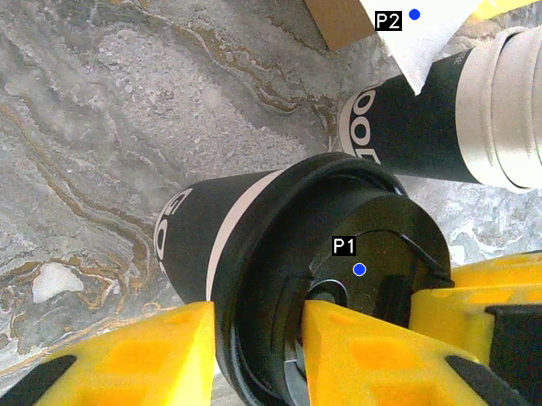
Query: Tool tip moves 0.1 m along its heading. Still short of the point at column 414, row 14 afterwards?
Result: Yes.
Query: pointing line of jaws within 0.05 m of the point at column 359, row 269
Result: Yes.
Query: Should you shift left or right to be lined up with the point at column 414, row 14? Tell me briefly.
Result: Right, that's it.
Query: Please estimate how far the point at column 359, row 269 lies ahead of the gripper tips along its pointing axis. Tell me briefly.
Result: Estimated 0.014 m.
